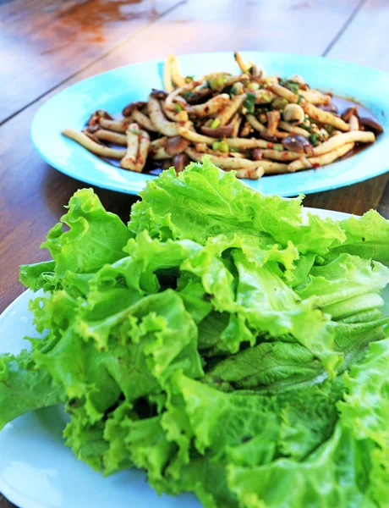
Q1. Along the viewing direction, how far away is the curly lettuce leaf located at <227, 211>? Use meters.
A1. 0.364m

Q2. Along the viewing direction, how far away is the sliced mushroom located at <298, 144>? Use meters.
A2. 0.514m

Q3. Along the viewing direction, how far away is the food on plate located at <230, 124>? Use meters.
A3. 0.545m

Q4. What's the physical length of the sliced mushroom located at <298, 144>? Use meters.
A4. 0.021m

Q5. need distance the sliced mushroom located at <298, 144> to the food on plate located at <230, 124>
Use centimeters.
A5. 5.7cm

